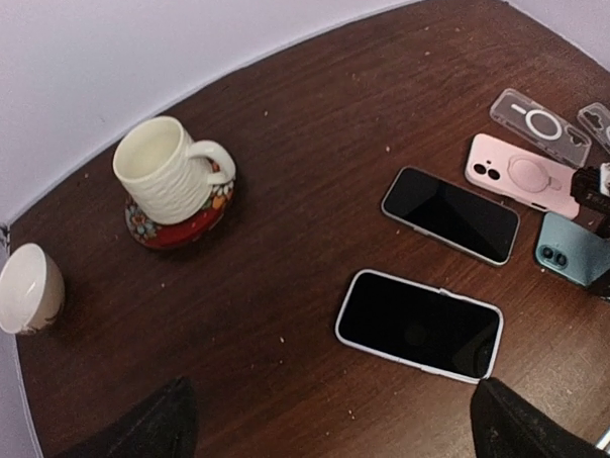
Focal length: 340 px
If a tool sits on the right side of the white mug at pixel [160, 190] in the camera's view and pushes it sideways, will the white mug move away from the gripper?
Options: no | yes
yes
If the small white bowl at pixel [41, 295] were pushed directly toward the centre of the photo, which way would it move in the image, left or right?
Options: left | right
right
